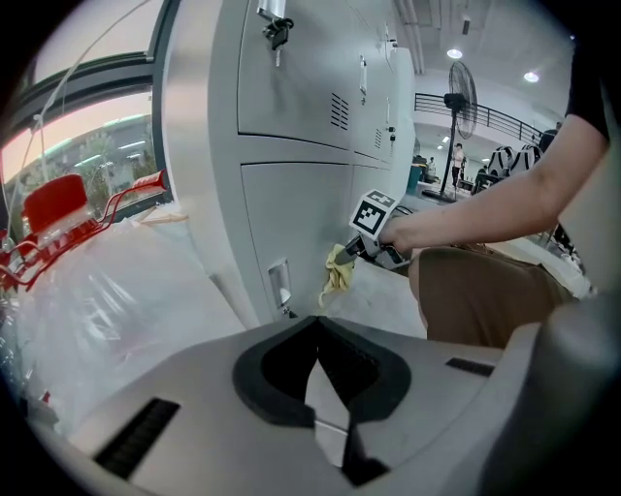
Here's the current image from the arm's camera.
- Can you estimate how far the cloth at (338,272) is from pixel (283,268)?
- 194 mm
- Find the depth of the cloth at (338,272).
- 398 mm
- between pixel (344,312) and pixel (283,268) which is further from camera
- Pixel (344,312)
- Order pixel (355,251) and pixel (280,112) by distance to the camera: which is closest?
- Pixel (280,112)
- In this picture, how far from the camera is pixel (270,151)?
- 152 mm
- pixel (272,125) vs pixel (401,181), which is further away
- Pixel (401,181)
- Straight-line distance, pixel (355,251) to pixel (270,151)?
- 258 mm
